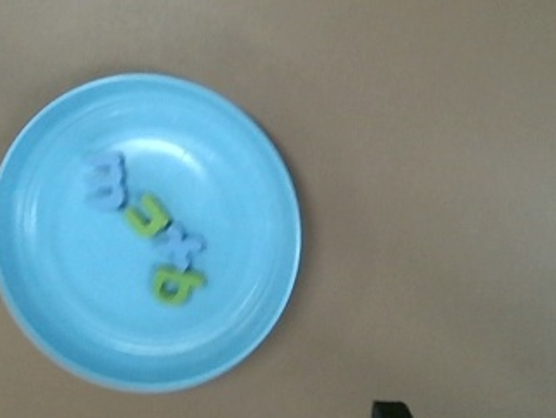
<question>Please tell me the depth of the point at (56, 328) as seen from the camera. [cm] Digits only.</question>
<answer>43.3</answer>
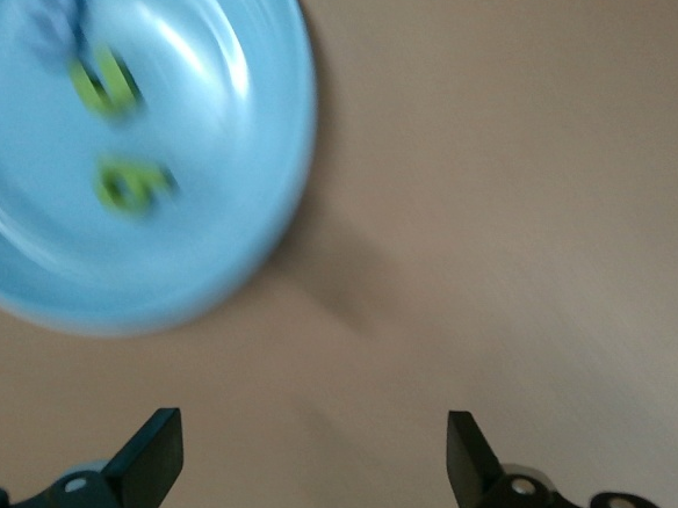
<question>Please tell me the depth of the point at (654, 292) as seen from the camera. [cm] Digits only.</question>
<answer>20.7</answer>
